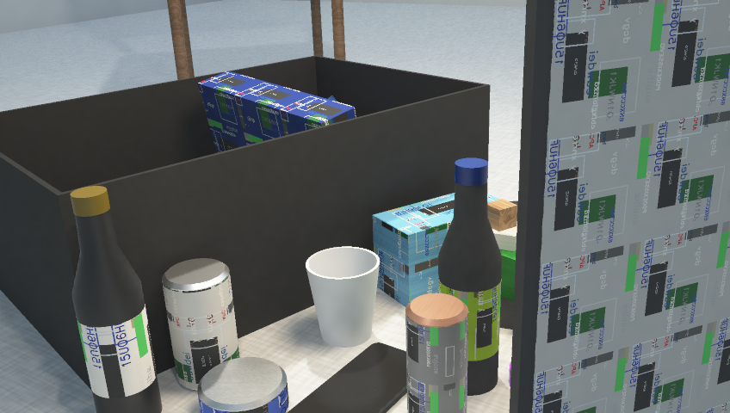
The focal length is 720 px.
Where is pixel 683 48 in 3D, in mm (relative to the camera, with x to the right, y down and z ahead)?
(154, -76, 348)

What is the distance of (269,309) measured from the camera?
847mm

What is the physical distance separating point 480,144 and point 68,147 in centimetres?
59.1

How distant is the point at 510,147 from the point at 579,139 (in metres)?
1.152

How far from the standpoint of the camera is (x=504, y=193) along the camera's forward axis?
1.232 metres

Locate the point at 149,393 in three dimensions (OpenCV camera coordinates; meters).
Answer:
(-0.203, 0.176, 0.682)

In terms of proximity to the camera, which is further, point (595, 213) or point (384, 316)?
point (384, 316)

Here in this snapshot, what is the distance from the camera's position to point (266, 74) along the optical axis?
4.035 feet

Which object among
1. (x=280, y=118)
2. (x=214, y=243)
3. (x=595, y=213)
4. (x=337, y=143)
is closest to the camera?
(x=595, y=213)

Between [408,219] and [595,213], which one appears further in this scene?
[408,219]

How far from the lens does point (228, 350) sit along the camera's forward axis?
2.398 feet

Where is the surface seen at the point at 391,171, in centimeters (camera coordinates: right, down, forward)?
(3.4, -4.5, 92.4)

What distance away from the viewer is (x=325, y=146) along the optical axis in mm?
842

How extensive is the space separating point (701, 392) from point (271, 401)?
37.4 centimetres

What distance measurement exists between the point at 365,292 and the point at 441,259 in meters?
0.126

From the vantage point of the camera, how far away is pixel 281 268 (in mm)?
844

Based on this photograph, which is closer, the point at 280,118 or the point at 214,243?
the point at 214,243

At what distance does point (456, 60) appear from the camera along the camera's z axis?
7.890 feet

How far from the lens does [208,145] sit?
1.191 meters

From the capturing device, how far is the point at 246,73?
1204mm

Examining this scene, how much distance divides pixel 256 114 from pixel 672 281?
686 mm

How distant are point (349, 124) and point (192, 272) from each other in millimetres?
264

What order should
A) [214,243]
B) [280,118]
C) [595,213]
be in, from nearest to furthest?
[595,213] < [214,243] < [280,118]
